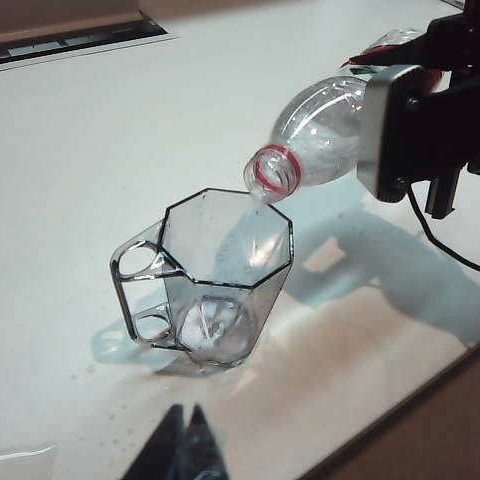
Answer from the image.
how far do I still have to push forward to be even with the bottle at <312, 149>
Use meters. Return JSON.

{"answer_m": 0.198}

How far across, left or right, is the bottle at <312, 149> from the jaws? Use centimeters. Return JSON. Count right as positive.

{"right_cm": 5.6}

